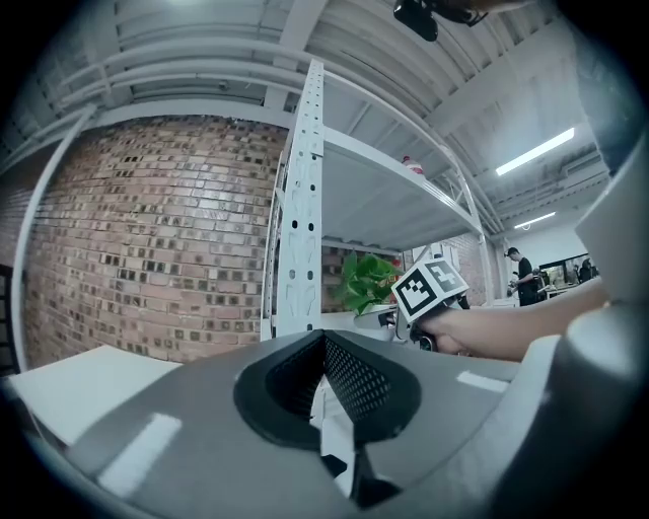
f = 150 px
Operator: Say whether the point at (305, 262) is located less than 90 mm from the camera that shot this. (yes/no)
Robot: no
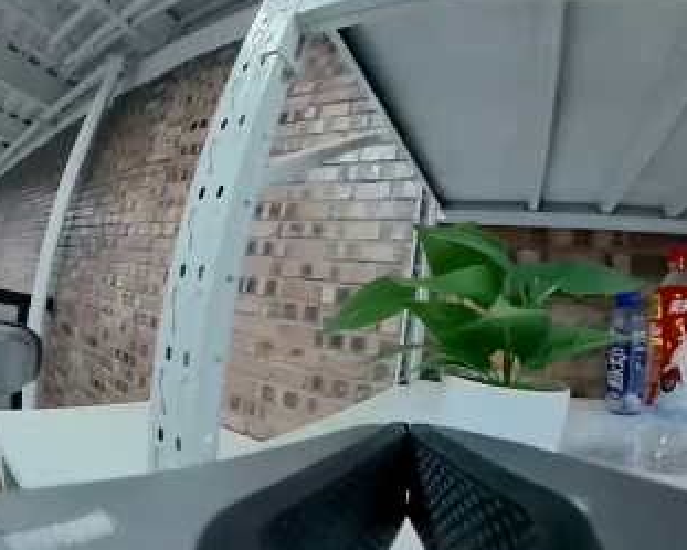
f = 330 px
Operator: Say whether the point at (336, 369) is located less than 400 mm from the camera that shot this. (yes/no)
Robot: no
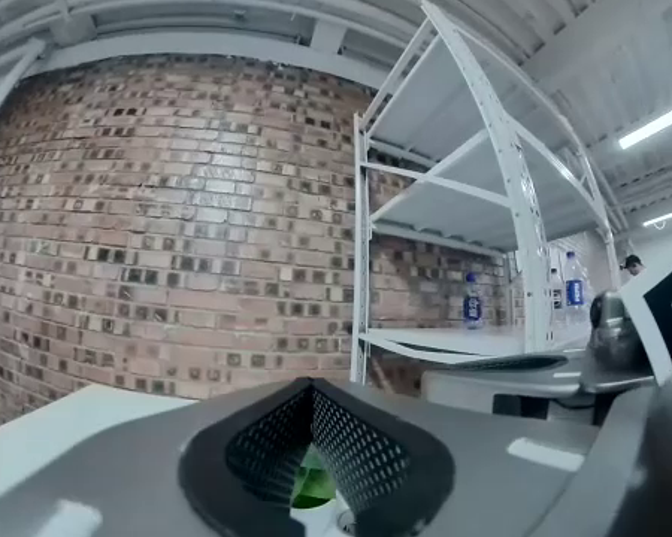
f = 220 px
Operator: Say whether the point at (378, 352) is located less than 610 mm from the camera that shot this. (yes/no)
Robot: no
